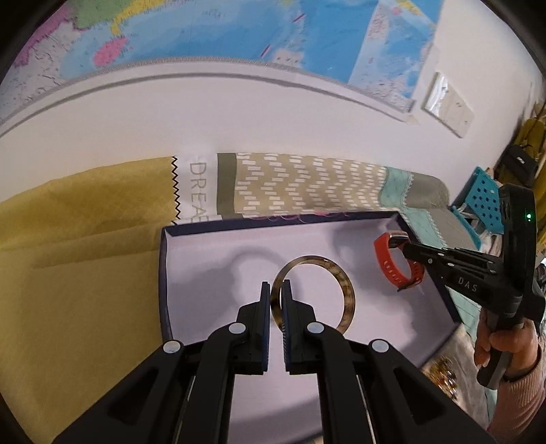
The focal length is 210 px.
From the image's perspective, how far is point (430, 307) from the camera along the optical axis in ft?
0.664

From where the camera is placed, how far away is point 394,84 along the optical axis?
21.1 centimetres

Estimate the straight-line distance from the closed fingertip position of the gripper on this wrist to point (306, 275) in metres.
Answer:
0.074

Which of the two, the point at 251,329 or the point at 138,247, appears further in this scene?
the point at 138,247

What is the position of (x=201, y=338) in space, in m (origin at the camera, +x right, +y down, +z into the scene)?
(-0.055, 0.078, 0.139)

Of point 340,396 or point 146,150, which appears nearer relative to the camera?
point 340,396

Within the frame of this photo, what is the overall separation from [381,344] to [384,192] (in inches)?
14.34

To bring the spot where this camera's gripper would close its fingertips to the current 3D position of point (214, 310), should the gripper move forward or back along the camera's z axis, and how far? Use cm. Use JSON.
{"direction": "forward", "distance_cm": 2.5}

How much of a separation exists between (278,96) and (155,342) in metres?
0.271

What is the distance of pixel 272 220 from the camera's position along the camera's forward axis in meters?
0.199

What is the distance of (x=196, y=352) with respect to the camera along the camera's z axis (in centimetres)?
7.0

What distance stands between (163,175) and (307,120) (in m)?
0.188

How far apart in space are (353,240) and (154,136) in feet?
0.863

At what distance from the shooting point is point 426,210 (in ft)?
1.124

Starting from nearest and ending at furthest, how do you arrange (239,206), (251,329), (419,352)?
1. (251,329)
2. (419,352)
3. (239,206)

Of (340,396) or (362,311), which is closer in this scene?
(340,396)

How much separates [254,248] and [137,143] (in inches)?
7.01

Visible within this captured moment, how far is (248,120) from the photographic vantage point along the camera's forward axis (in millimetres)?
214

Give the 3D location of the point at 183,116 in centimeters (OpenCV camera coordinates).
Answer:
(-9.6, -12.8, 18.3)

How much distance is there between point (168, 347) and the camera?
0.205ft

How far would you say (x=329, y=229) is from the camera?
235 millimetres

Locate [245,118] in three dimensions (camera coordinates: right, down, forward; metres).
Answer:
(-0.032, -0.135, 0.211)

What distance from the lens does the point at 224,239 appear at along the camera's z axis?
0.191 meters

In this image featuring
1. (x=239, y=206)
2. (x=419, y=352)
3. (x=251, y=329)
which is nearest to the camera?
(x=251, y=329)

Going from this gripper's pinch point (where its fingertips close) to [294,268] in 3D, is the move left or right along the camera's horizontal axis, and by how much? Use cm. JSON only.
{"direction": "right", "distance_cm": 2.1}

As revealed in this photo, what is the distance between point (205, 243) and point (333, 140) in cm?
22.3

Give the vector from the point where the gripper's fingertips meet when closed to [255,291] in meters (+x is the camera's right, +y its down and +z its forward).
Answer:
(-0.016, 0.012, 0.045)
